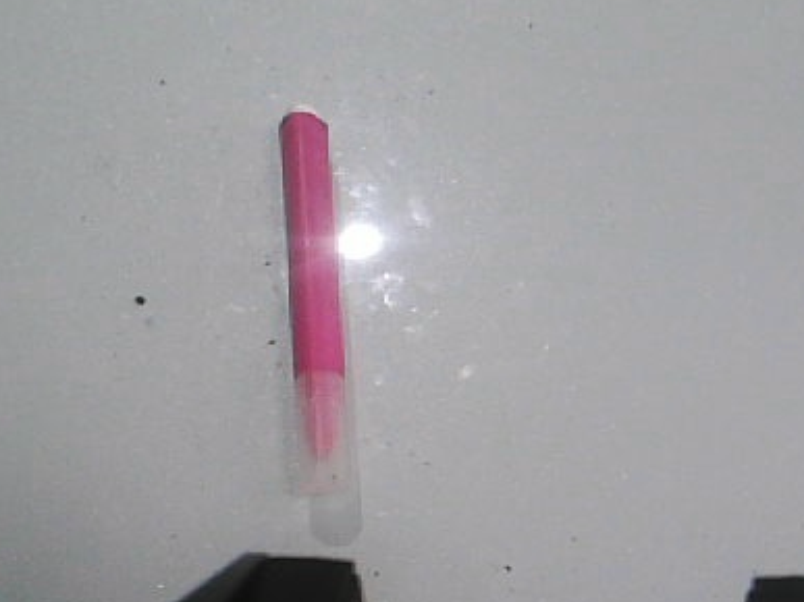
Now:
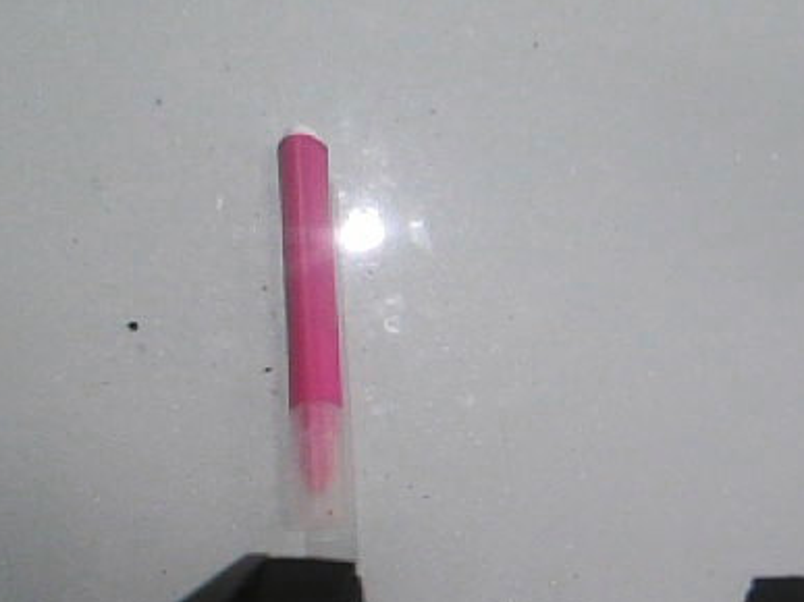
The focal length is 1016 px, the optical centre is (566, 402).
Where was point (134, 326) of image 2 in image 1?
[140, 301]
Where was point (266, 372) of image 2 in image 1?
[270, 345]
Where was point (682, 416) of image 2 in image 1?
[677, 386]
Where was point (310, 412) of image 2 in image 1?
[314, 382]
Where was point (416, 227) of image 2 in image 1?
[415, 203]
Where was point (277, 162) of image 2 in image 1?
[278, 141]
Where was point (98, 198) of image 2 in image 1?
[103, 176]
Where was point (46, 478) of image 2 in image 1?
[55, 447]
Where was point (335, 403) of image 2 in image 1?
[338, 374]
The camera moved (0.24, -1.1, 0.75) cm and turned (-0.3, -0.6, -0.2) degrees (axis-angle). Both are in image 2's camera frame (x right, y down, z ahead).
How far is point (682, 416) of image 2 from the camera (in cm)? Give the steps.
In image 1: (677, 386)
Lens distortion: small
With the camera's turn undone = (677, 386) rotated by (0.3, 0.6, 0.2) degrees = (688, 381)
Shift in y = 381 - 416 = -35 px
Pixels from centre = 381 - 402 = -21 px
Depth = (focal length * move down - pixels from centre * move ahead) / shift = (1016 * (-1.1) - (-21) * 0.75) / (-35) = (-1117.6 - (-15.75)) / (-35) = -1101.85 / (-35) = 31.5 cm
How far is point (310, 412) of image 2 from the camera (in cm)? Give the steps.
In image 1: (314, 382)
Lens distortion: small
With the camera's turn undone = (314, 382) rotated by (0.3, 0.6, 0.2) degrees = (325, 376)
Shift in y = 376 - 412 = -36 px
Pixels from centre = 376 - 402 = -26 px
Depth = (focal length * move down - pixels from centre * move ahead) / shift = (1016 * (-1.1) - (-26) * 0.75) / (-36) = (-1117.6 - (-19.5)) / (-36) = -1098.1 / (-36) = 30.5 cm
